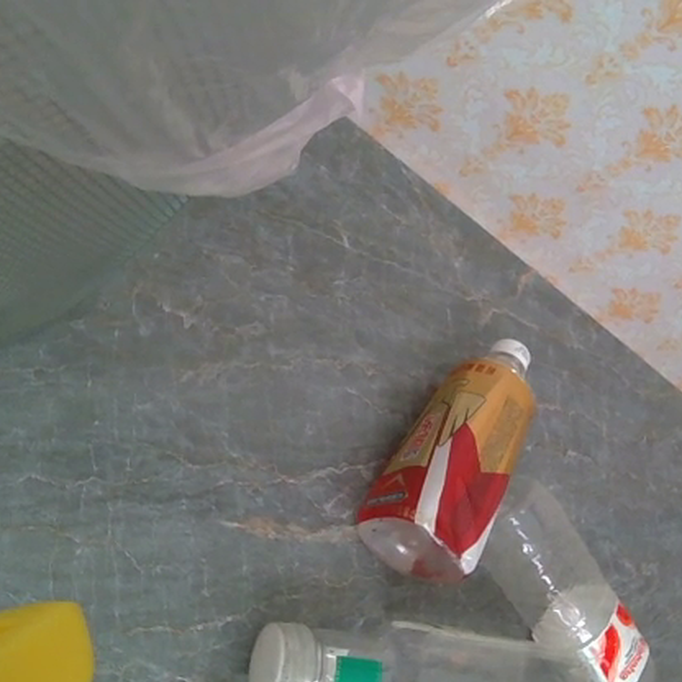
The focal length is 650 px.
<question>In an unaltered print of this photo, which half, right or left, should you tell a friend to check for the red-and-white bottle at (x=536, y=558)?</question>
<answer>right</answer>
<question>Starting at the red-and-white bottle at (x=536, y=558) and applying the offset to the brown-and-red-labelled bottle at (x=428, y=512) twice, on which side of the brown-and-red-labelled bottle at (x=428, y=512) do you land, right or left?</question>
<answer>left</answer>
